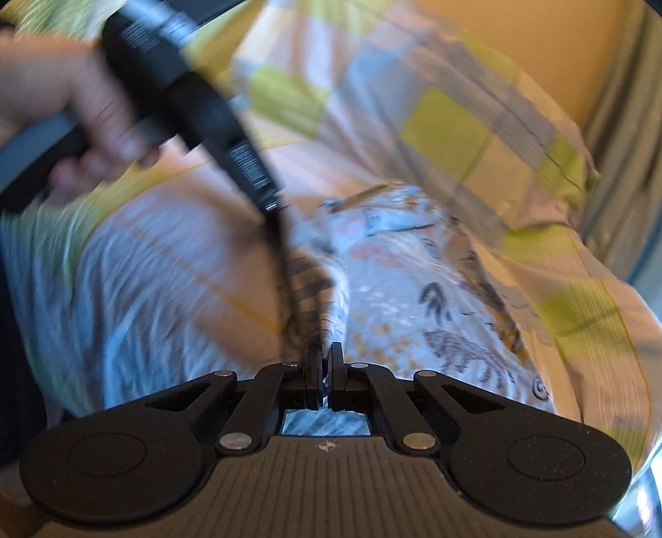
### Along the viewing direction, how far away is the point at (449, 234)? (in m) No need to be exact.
0.43 m

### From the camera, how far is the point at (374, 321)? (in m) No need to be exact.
0.22 m

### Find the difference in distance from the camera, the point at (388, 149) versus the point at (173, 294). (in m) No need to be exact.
0.42 m

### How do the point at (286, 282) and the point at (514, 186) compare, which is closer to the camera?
the point at (286, 282)

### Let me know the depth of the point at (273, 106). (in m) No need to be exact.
0.57 m

